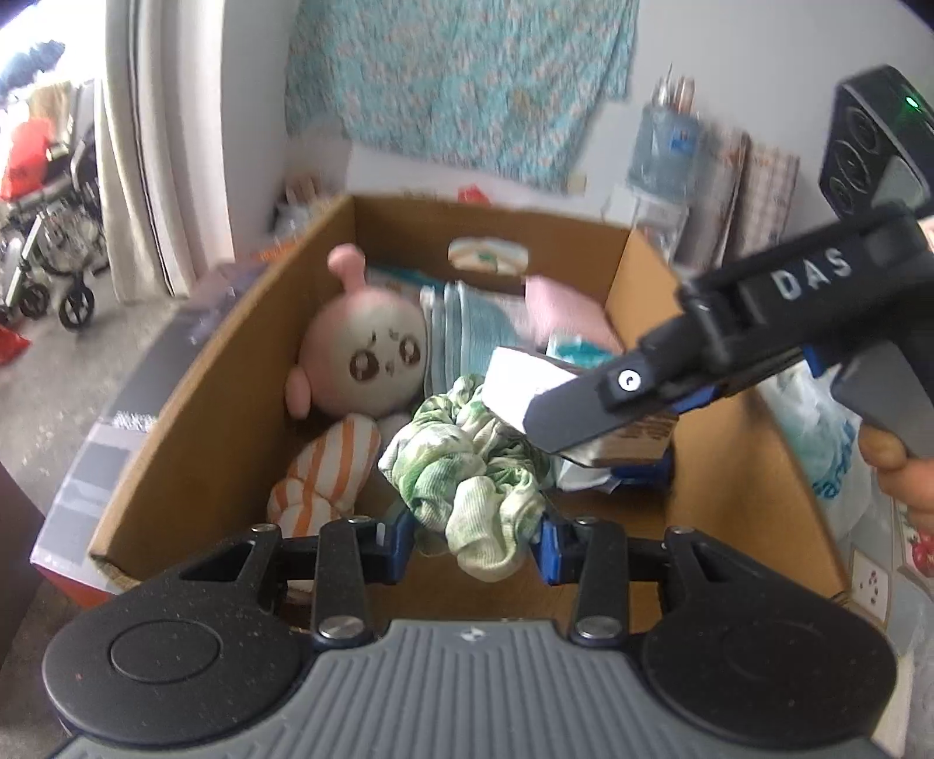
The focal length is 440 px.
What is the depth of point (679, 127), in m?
1.261
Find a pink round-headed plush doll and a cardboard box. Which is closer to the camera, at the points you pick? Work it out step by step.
Pink round-headed plush doll: at (365, 346), depth ≈ 22.6 cm
Cardboard box: at (199, 480), depth ≈ 14.7 cm
Depths: 14.7 < 22.6
Answer: cardboard box
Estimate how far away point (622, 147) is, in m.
1.535
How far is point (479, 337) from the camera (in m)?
0.257
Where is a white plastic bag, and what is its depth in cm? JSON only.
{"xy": [822, 431], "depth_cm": 17.8}
